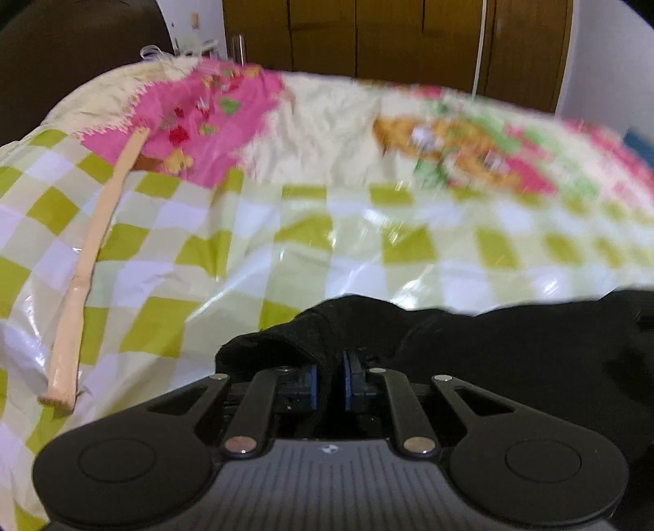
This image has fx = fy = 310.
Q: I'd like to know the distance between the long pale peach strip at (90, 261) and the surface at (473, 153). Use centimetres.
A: Approx. 59.6 cm.
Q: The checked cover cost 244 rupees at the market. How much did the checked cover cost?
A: The checked cover cost 244 rupees.
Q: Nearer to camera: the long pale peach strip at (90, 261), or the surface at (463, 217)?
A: The long pale peach strip at (90, 261).
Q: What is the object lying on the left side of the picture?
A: It is a long, thin, pale peach stick that looks like a back scratcher.
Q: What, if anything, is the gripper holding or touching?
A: The gripper's fingers appear to be touching a piece of black cloth.
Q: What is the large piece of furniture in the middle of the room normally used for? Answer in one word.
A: Sleeping
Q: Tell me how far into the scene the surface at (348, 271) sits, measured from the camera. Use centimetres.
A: Approx. 26.9 cm.
